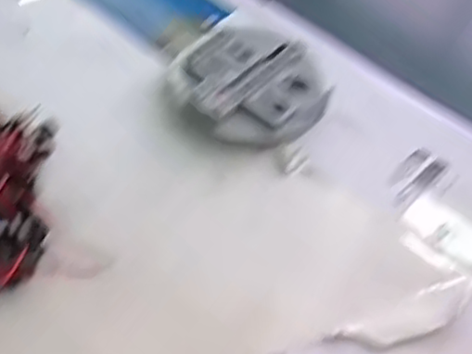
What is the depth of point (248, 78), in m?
0.462
